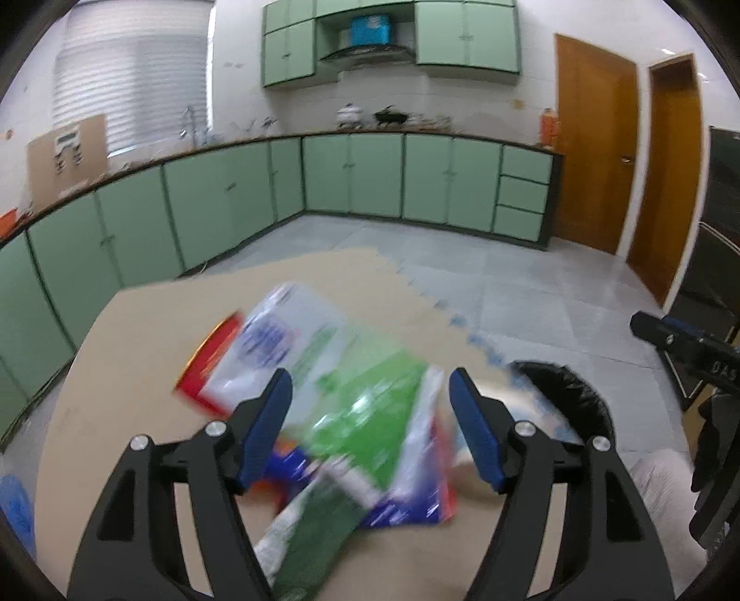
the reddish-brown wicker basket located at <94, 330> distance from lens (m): reddish-brown wicker basket not found
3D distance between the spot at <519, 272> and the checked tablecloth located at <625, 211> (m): not in this picture
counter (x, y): <139, 361>
